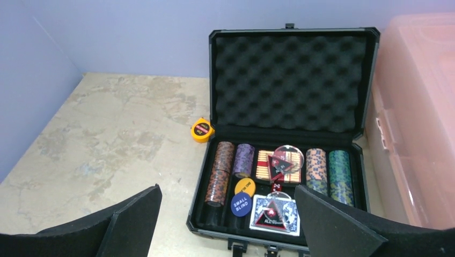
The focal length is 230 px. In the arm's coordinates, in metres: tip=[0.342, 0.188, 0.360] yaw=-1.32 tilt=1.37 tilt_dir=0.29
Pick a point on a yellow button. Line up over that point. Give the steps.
Yellow button: pixel (245, 186)
Going straight down, the gripper lands: below the image
Offset right in the image ≈ -0.016 m
Offset up in the image ≈ 0.136 m
Image right, in the arm's axes = (cos(yaw), sin(yaw)) = (cos(-1.32), sin(-1.32)) = (0.248, -0.969)
Image up, in the arm's axes = (-sin(yaw), cos(yaw)) = (0.969, 0.248)
Move = offset right · image right + offset up · image up = -0.016 · (0.248, -0.969) + 0.136 · (0.969, 0.248) = (0.128, 0.049) m
New position = tip + move = (0.342, 0.188) + (0.128, 0.049) = (0.470, 0.237) m
Length of the move = √(0.128² + 0.049²) = 0.137 m
Lined up to begin with (within 0.02 m)? 0.137 ≥ 0.02, so no
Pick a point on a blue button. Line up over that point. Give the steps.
Blue button: pixel (241, 203)
Going straight down, the gripper lands: below the image
Offset right in the image ≈ -0.026 m
Offset up in the image ≈ 0.102 m
Image right, in the arm's axes = (cos(yaw), sin(yaw)) = (cos(-1.32), sin(-1.32)) = (0.248, -0.969)
Image up, in the arm's axes = (-sin(yaw), cos(yaw)) = (0.969, 0.248)
Move = offset right · image right + offset up · image up = -0.026 · (0.248, -0.969) + 0.102 · (0.969, 0.248) = (0.092, 0.050) m
New position = tip + move = (0.342, 0.188) + (0.092, 0.050) = (0.434, 0.238) m
Length of the move = √(0.092² + 0.050²) = 0.105 m
Lined up to begin with (within 0.02 m)? 0.105 ≥ 0.02, so no
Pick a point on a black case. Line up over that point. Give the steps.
Black case: pixel (291, 74)
Going straight down, the gripper lands: below the image
Offset right in the image ≈ 0.100 m
Offset up in the image ≈ 0.319 m
Image right, in the arm's axes = (cos(yaw), sin(yaw)) = (cos(-1.32), sin(-1.32)) = (0.248, -0.969)
Image up, in the arm's axes = (-sin(yaw), cos(yaw)) = (0.969, 0.248)
Move = offset right · image right + offset up · image up = 0.100 · (0.248, -0.969) + 0.319 · (0.969, 0.248) = (0.334, -0.018) m
New position = tip + move = (0.342, 0.188) + (0.334, -0.018) = (0.676, 0.170) m
Length of the move = √(0.334² + (-0.018)²) = 0.334 m
Lined up to begin with (within 0.02 m)? 0.334 ≥ 0.02, so no
